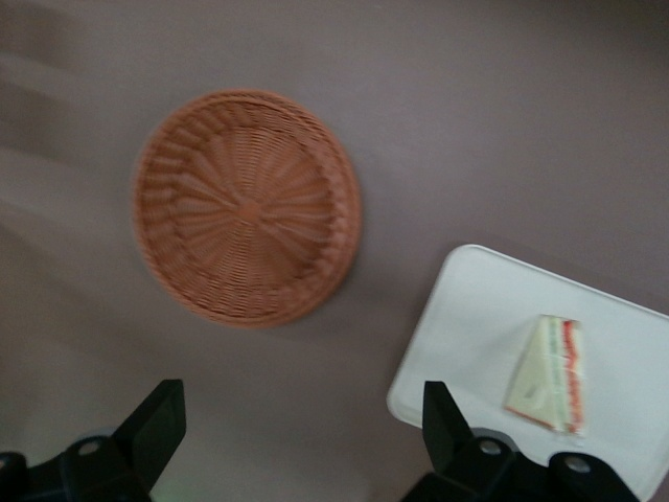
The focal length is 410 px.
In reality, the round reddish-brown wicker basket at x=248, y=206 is 29 cm wide.
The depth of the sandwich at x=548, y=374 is 54 cm.
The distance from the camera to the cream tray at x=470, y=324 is 54 cm.
